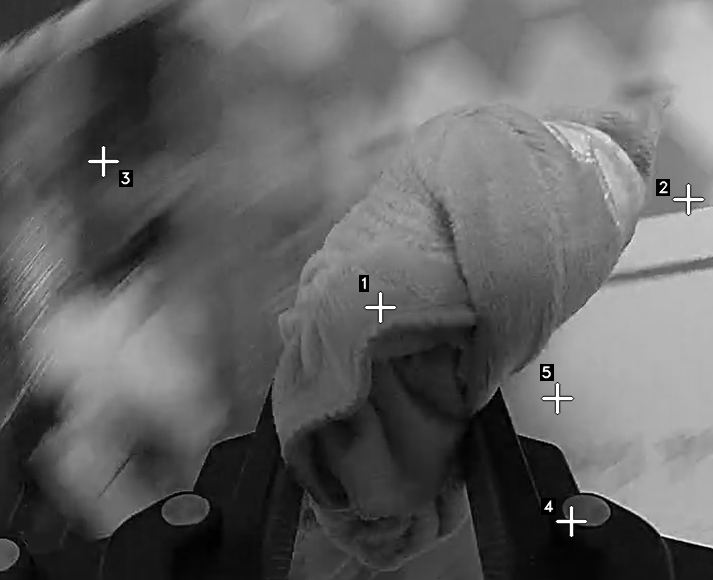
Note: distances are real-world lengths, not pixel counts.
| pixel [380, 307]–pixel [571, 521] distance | 4.3 centimeters |
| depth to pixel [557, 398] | 26.4 centimeters |
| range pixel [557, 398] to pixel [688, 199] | 10.2 centimeters |
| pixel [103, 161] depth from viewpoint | 22.6 centimeters |
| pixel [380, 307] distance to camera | 9.9 centimeters |
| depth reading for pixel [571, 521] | 7.7 centimeters |
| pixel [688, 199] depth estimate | 23.8 centimeters |
